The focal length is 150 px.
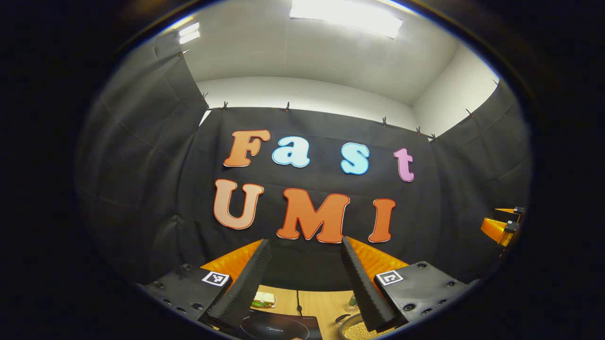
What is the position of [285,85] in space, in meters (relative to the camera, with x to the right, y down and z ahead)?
(-0.282, -1.645, 2.129)

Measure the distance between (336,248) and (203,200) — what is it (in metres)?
0.78

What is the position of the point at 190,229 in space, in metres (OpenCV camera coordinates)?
(-0.636, 0.377, 0.611)

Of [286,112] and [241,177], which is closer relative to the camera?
[241,177]

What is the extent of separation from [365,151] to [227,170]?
33.43 inches

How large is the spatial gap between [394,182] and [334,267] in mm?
632

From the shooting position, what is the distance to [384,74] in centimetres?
167.4

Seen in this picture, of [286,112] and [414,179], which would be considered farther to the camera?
[286,112]

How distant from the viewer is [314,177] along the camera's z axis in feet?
2.58

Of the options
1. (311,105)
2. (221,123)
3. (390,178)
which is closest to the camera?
(390,178)

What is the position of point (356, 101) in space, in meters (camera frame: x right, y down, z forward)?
(0.884, -1.312, 2.097)

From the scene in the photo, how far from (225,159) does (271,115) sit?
1.666 ft

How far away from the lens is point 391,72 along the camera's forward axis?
5.132 feet

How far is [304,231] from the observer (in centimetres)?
65.5

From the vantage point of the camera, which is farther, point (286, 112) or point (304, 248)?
point (286, 112)

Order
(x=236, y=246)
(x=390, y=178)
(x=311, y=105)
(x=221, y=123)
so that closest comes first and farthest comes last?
(x=236, y=246) → (x=390, y=178) → (x=221, y=123) → (x=311, y=105)

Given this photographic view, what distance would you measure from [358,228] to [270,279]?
21.92 inches

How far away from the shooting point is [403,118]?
205.7cm

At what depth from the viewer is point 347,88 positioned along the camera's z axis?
2.18 meters

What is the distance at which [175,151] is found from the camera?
645 mm

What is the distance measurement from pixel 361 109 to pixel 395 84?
96.3 cm

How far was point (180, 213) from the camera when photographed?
60.0cm

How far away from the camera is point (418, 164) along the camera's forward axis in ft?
2.59
